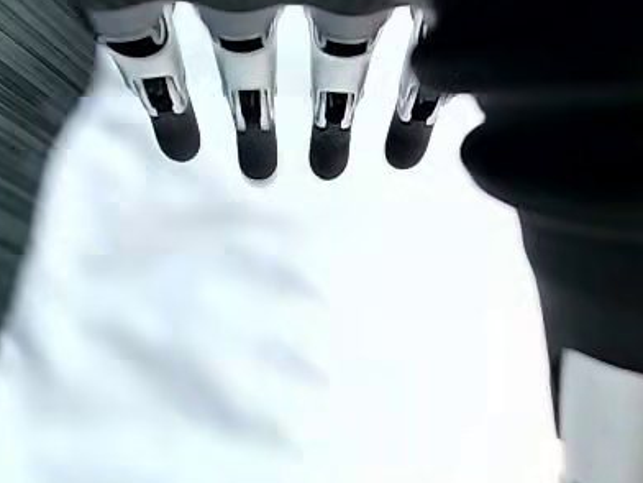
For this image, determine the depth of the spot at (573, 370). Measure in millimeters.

74 mm

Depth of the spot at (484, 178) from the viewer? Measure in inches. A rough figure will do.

3 in

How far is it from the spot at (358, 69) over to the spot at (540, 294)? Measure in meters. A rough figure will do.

0.10 m

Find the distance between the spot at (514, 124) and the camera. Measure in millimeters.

64 mm

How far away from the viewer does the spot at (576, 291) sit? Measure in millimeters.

69 mm

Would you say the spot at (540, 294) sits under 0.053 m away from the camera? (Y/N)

N

